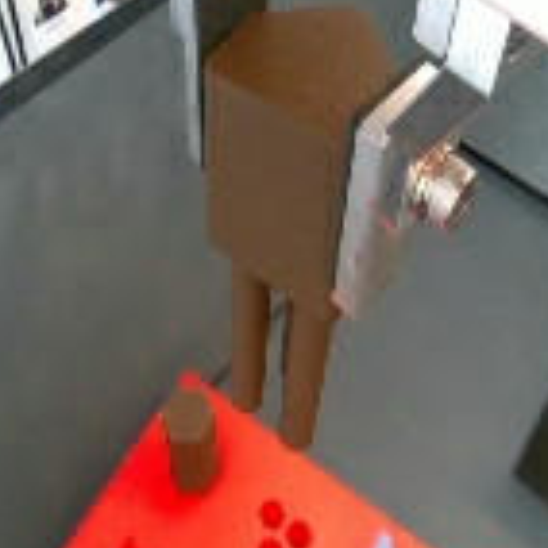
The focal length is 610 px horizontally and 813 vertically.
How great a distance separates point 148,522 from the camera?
1.236 ft

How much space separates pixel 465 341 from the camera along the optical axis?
519 mm

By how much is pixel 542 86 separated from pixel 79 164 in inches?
17.54

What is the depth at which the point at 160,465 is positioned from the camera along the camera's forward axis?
399 millimetres

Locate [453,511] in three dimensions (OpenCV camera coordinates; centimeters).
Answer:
(13.1, 13.0, 43.8)

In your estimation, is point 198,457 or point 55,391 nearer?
point 198,457

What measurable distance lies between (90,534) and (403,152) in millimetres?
328

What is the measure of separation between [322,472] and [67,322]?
0.193 metres

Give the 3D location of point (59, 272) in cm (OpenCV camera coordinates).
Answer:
(-15.0, -0.1, 41.9)

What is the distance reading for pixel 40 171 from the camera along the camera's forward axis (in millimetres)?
417

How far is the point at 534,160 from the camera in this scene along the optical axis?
0.605m

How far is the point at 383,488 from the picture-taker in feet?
1.464

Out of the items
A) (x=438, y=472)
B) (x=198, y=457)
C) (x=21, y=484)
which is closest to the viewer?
(x=198, y=457)

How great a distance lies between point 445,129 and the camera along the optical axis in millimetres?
107

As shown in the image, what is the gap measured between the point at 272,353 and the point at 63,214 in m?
0.189

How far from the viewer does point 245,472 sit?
0.396m

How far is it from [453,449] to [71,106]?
34.3 centimetres

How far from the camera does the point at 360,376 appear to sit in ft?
1.634

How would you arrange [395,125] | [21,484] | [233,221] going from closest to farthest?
[395,125] < [233,221] < [21,484]

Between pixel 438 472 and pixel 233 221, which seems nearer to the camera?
pixel 233 221

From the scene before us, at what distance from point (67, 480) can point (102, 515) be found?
0.050 metres

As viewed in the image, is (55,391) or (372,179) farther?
(55,391)

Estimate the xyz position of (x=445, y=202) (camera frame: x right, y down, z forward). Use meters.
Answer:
(0.031, -0.009, 0.110)
